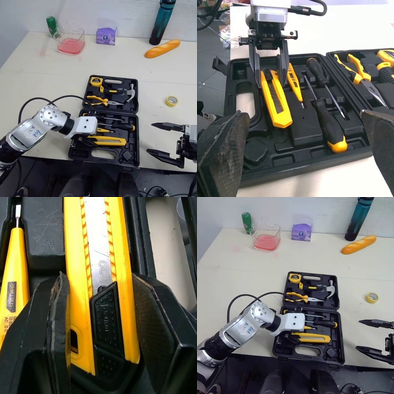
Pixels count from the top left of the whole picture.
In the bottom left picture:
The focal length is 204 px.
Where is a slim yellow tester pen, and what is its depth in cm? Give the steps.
Position in the image: (10, 297)
Edges: (1, 285), (29, 290)
Apparent size = √((29 − 1)² + (290 − 285)²) = 28 px
Physical size ≈ 1.4 cm
Depth = focal length × physical size ÷ apparent size = 204 × 1.4 ÷ 28 = 10.2 cm
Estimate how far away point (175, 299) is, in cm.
7.0
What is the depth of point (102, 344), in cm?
8.9
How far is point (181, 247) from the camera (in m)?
0.14
